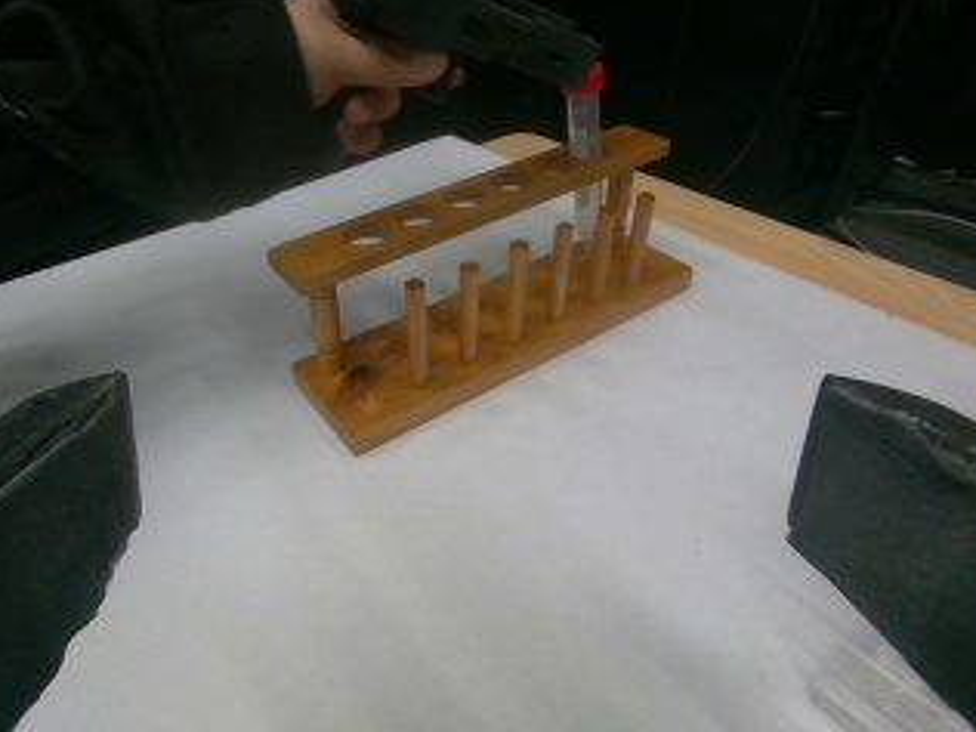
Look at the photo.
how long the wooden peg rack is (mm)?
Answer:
about 194 millimeters
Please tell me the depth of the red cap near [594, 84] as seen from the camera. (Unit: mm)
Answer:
about 347 millimeters
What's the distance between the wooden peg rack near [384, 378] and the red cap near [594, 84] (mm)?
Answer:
about 187 millimeters
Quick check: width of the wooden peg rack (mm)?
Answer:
about 105 millimeters
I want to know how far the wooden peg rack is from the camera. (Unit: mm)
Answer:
about 344 millimeters
